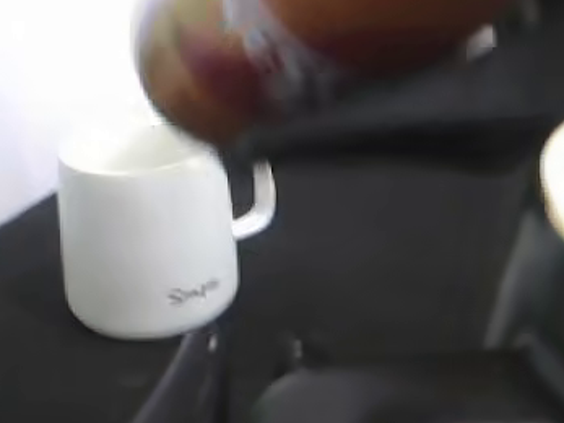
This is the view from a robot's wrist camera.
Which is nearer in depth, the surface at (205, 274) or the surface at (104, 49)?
The surface at (205, 274) is closer.
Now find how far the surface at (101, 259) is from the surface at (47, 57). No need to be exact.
About 9 inches.
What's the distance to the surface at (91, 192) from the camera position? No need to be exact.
Approximately 15 inches.
